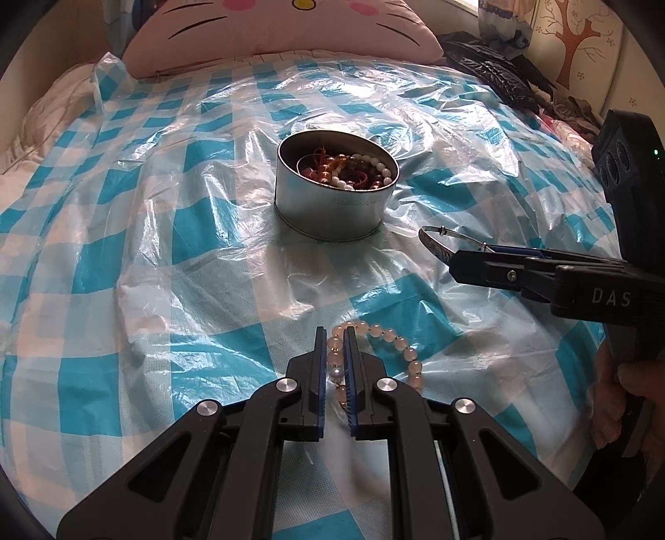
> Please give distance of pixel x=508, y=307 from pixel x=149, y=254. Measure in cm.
about 25.6 cm
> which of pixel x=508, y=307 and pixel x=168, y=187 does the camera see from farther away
pixel x=168, y=187
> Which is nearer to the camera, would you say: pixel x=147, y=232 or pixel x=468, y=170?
pixel x=147, y=232
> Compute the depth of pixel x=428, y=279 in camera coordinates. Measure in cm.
about 17.2 cm
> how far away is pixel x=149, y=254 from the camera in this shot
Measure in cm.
about 14.9 cm
